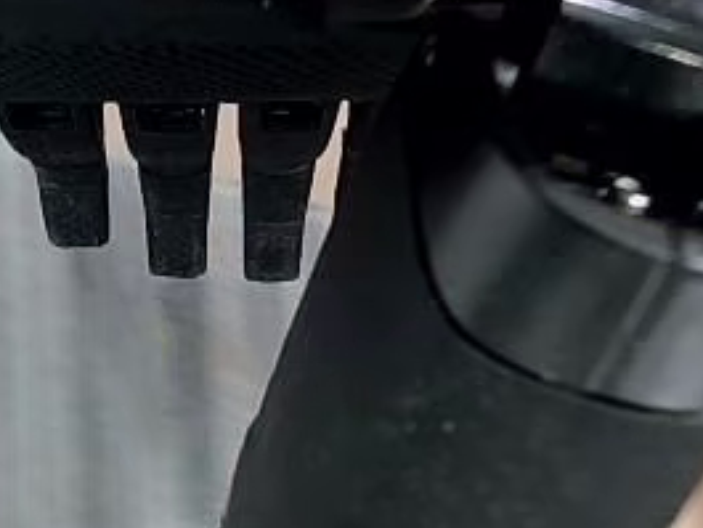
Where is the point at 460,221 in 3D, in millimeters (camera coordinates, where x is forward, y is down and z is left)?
(64, -3, -8)

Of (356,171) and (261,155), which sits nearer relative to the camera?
(356,171)

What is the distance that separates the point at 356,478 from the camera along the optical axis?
7.6cm

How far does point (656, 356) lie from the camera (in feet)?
0.21

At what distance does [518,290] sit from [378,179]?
0.01m

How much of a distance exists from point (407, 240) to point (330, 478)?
25 millimetres

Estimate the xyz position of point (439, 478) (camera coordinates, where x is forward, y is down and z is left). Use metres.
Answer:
(0.073, 0.019, -0.007)

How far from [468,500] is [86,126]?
0.08m

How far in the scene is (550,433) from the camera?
0.07 metres

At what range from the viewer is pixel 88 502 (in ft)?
1.77

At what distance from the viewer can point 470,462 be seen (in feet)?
0.23

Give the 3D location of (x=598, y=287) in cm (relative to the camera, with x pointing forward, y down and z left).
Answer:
(6.3, 0.2, -1.8)

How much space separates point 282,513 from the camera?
0.08 metres

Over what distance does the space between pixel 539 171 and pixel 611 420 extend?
21mm

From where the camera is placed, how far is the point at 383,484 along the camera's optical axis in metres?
0.07

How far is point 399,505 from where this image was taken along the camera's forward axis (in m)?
0.07

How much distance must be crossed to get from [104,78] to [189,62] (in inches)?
0.51

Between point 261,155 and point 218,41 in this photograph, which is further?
point 261,155

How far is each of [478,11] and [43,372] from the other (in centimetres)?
53.3

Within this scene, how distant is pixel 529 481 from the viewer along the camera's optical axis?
0.234 feet
